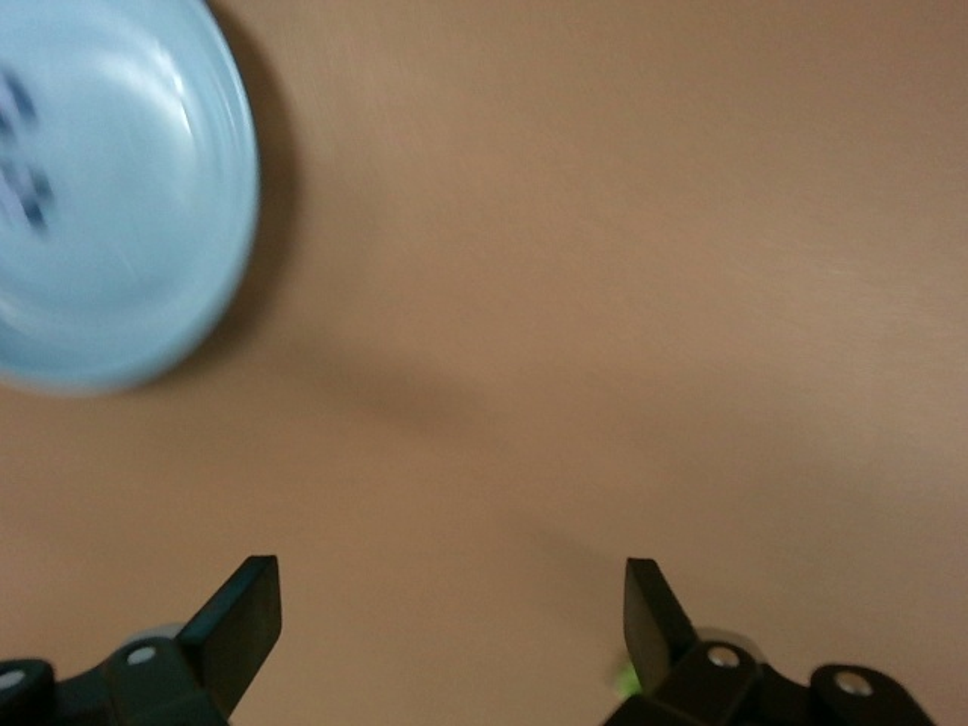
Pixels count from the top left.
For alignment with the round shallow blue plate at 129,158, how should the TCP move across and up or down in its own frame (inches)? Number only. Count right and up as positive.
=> (-6.0, 5.9)
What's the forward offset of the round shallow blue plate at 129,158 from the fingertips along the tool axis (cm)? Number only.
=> 11.1
